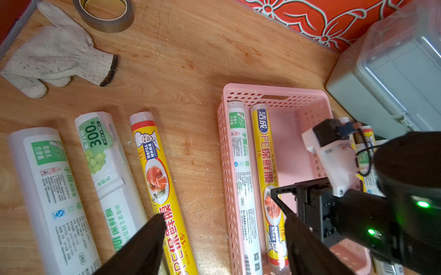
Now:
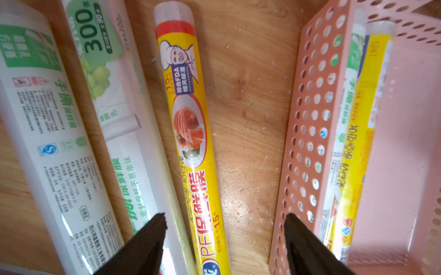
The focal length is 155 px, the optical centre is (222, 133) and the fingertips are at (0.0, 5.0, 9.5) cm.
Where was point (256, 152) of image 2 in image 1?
[205, 186]
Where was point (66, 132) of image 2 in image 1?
[70, 199]
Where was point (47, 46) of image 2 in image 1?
[60, 147]
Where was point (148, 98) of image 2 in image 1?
[128, 166]
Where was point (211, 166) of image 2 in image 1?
[174, 200]
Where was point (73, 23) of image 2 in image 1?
[83, 133]
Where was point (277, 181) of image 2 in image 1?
[224, 203]
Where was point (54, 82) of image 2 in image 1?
[64, 168]
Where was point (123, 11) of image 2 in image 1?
[111, 121]
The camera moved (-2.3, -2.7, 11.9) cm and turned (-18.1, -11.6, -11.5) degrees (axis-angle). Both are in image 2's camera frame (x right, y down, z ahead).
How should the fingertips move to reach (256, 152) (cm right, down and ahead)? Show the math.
Same point in image 1: (205, 186)
Lens distortion: small
With the camera's turn undone = (205, 186) rotated by (18.1, 11.6, 11.5) degrees = (232, 134)
Disparity in x = 232 − 256 = -24 px
Pixels from centre = 232 − 222 = 10 px
Depth = (focal length × move right − pixels from centre × move ahead) / disparity = (155 × (-2.3) − 10 × 11.9) / (-24) = (-356.5 − 119) / (-24) = -475.5 / (-24) = 19.8 cm
Right of the camera = (x − centre x) × depth / focal length = (256 − 222) × 19.8 / 155 = 4.3 cm
Down from the camera = (y − centre y) × depth / focal length = (152 − 133) × 19.8 / 155 = 2.4 cm
From the fingertips = (right, down, depth) − fingertips = (4.3, 2.4, 19.8) − (0.0, 5.0, 9.5) = (4.3, -2.6, 10.3) cm
Between the fingers? no
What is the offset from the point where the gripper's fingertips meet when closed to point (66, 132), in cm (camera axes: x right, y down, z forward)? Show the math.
Same point in image 1: (70, 199)
Lens distortion: small
With the camera's turn undone = (70, 199) rotated by (18.1, 11.6, 11.5) degrees = (123, 119)
Disparity in x = 123 − 66 = 57 px
Pixels from centre = 123 − 222 = -99 px
Depth = (focal length × move right − pixels from centre × move ahead) / disparity = (155 × (-2.3) − (-99) × 11.9) / 57 = (-356.5 − (-1178.1)) / 57 = 821.6 / 57 = 14.4 cm
Right of the camera = (x − centre x) × depth / focal length = (66 − 222) × 14.4 / 155 = -14.5 cm
Down from the camera = (y − centre y) × depth / focal length = (132 − 133) × 14.4 / 155 = -0.1 cm
From the fingertips = (right, down, depth) − fingertips = (-14.5, -0.1, 14.4) − (0.0, 5.0, 9.5) = (-14.5, -5.1, 4.9) cm
Between the fingers? no
